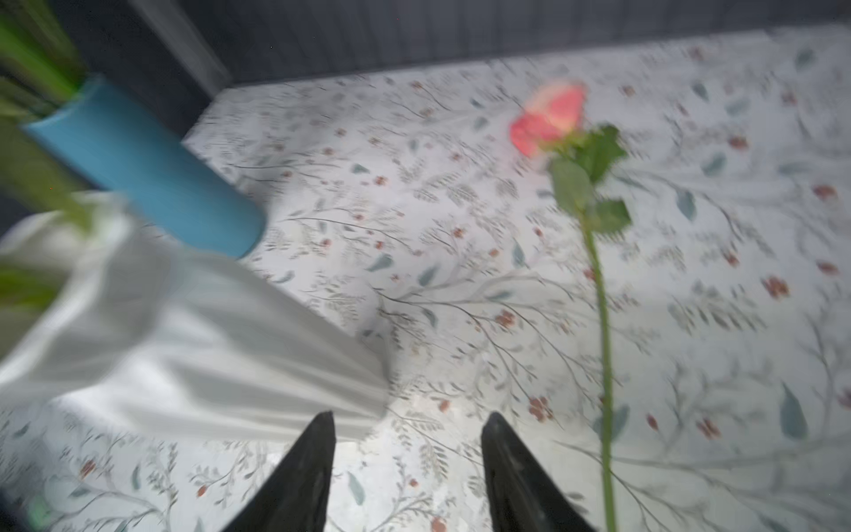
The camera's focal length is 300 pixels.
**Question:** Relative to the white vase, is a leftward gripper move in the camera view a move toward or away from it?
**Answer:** toward

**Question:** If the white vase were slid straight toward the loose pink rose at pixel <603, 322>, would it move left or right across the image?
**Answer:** right

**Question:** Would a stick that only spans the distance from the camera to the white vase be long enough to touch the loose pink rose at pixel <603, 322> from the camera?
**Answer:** no

